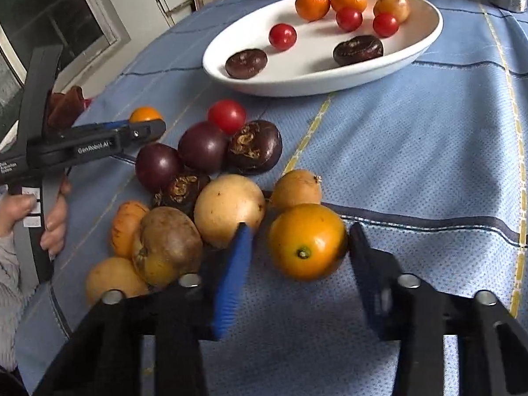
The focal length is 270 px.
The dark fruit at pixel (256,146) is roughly 37 mm across.
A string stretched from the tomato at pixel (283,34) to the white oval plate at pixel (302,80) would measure 117 mm.
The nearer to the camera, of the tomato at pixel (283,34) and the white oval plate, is the white oval plate.
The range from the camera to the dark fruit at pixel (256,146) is 174 mm.
